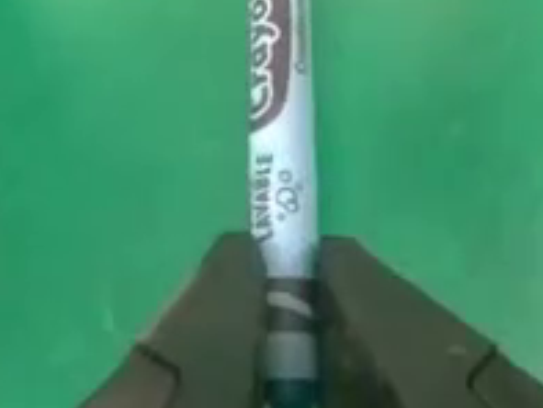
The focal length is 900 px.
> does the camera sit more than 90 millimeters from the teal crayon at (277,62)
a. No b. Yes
b. Yes
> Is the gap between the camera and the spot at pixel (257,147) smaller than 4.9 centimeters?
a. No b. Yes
a. No
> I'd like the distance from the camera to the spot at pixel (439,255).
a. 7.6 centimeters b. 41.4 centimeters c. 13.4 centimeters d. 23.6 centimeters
c. 13.4 centimeters
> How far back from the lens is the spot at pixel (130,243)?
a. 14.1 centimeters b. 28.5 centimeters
a. 14.1 centimeters
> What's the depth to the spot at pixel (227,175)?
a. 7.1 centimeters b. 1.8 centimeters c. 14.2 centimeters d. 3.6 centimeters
c. 14.2 centimeters
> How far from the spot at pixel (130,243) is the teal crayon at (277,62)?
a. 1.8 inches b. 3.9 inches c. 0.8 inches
a. 1.8 inches
